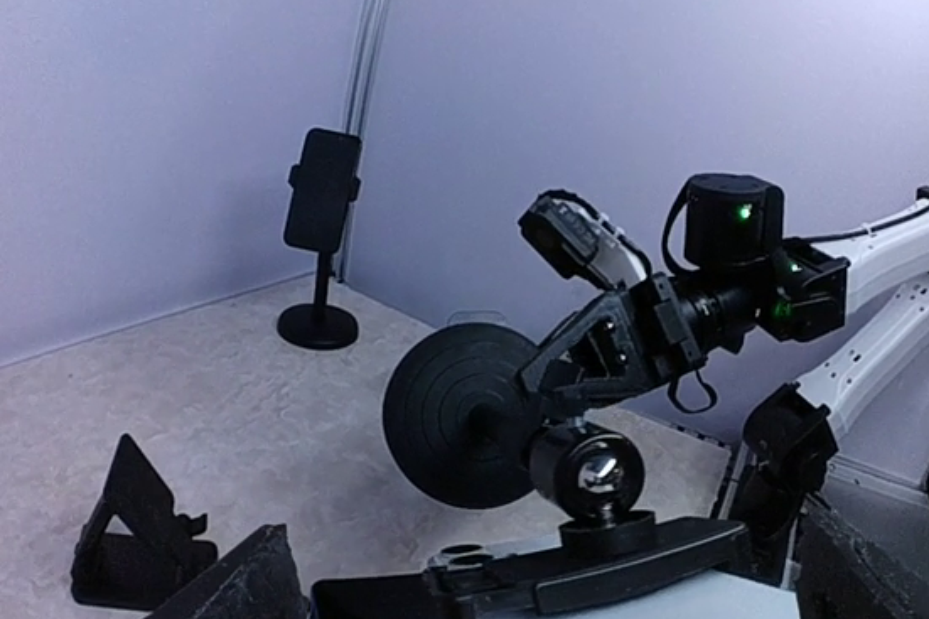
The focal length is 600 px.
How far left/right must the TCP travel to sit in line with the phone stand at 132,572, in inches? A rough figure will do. Roughly 12 in left for the phone stand at 132,572.
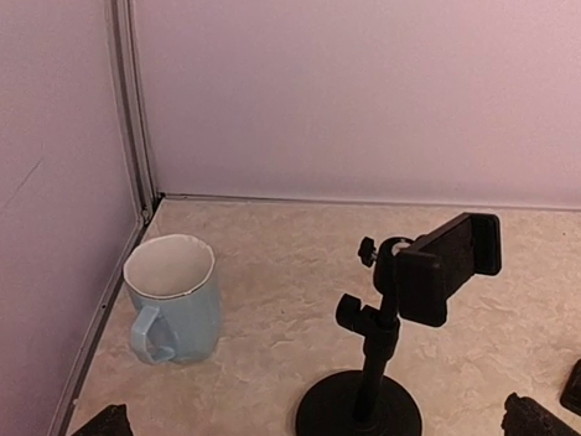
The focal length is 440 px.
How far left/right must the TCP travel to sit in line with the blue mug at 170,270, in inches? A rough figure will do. Roughly 5 in left for the blue mug at 170,270.
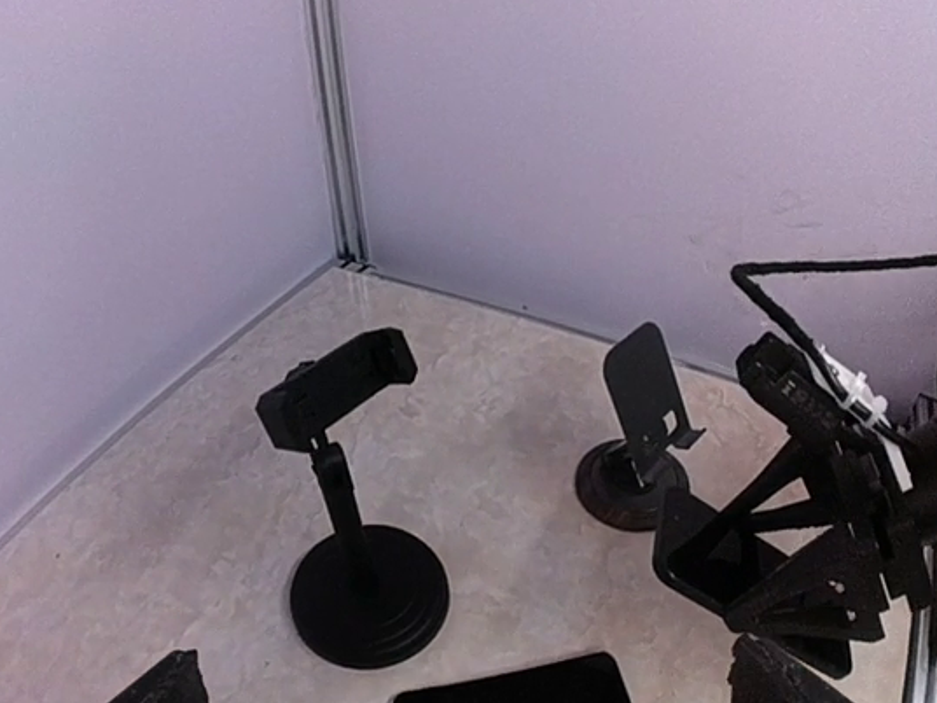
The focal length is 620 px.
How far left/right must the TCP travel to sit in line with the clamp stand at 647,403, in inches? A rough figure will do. Roughly 5 in right for the clamp stand at 647,403.
